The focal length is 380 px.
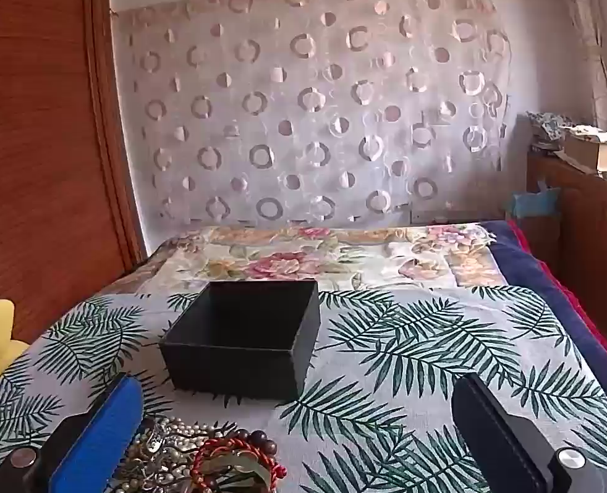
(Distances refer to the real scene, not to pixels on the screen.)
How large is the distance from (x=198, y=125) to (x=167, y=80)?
0.363 meters

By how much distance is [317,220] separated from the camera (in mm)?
2300

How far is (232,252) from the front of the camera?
1461 mm

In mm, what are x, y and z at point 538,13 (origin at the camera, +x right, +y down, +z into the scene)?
(1406, -1433, 1647)

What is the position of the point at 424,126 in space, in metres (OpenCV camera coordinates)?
(0.687, -0.685, 2.016)

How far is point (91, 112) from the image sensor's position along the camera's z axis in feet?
4.000

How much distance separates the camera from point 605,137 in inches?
49.04

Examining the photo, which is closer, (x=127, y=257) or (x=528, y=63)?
(x=127, y=257)

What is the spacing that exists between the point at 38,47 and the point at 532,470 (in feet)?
4.647

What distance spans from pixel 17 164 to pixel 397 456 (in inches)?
46.36

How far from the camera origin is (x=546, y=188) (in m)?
1.729

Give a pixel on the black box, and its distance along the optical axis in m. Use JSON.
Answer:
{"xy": [247, 337], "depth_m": 0.408}

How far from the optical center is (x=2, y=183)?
81.5 cm

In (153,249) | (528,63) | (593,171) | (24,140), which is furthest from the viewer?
(153,249)

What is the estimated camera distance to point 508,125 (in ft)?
6.313

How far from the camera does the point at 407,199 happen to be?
218.1cm

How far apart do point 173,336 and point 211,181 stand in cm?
206.0

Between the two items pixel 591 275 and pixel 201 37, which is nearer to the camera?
pixel 591 275
